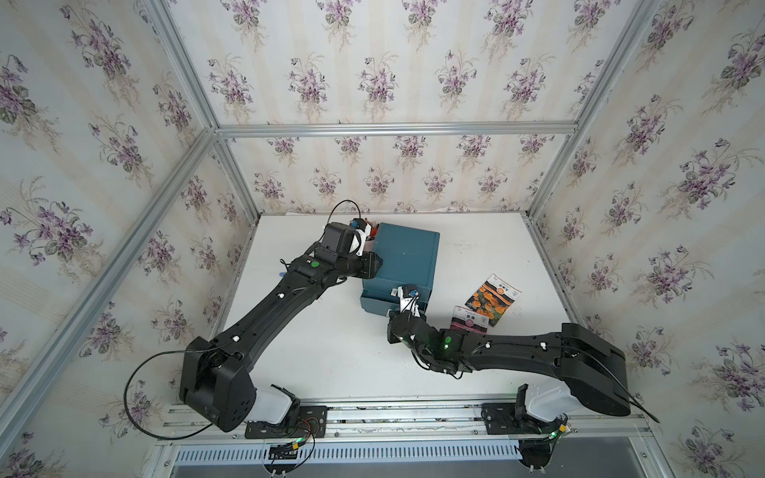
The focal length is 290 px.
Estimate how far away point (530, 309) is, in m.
0.955
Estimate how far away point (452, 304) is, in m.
0.963
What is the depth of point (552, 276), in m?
1.063
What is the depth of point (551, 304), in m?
0.977
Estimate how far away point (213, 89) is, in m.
0.869
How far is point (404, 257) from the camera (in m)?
0.811
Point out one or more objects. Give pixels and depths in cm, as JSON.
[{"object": "aluminium frame back bar", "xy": [338, 127], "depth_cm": 96.9}, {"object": "aluminium base rail", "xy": [388, 418], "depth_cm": 76.4}, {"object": "white slotted cable duct", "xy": [500, 449], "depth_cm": 71.4}]
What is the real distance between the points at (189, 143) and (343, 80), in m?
0.490
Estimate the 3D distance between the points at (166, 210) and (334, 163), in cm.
54.8
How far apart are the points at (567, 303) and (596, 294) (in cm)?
10.0
